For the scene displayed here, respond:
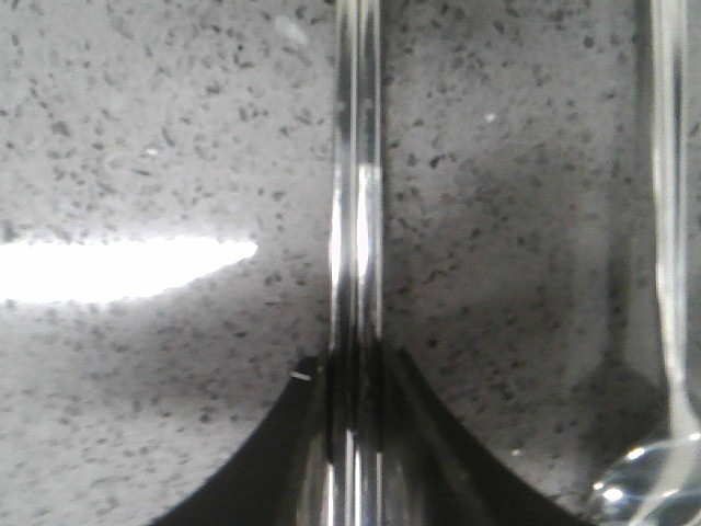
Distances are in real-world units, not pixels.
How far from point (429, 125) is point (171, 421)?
0.09m

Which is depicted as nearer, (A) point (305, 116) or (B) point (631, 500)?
(A) point (305, 116)

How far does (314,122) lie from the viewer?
0.11 m

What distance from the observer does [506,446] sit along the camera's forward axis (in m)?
0.13

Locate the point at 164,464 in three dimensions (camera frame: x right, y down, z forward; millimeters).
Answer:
(-43, 50, 127)

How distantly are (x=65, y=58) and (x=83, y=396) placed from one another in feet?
0.24

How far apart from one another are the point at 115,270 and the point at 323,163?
5.0 centimetres

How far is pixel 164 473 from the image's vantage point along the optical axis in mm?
128

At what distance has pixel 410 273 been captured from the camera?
121 mm

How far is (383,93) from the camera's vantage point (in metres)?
0.11

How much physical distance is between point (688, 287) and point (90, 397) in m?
0.14

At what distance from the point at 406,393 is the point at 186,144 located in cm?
6.7

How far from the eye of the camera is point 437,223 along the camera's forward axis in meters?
0.12

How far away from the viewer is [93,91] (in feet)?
0.36

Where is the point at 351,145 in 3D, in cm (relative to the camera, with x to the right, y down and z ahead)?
(0.1, -2.2, 11.4)

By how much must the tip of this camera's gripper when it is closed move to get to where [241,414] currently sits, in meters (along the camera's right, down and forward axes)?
(-0.028, 0.006, 0.010)

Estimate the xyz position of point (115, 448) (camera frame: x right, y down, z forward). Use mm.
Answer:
(-53, 46, 126)

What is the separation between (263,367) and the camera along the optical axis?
0.407 feet

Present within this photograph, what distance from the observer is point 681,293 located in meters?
0.12

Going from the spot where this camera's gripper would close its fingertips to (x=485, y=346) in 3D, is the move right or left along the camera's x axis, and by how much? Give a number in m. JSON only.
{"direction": "right", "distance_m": 0.029}

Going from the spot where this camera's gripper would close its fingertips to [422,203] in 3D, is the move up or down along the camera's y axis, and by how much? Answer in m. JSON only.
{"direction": "up", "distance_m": 0.042}

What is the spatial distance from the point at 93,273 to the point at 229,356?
3.4 cm

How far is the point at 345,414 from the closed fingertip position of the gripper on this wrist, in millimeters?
9

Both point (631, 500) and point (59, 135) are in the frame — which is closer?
point (59, 135)

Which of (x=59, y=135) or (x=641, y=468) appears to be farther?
(x=641, y=468)
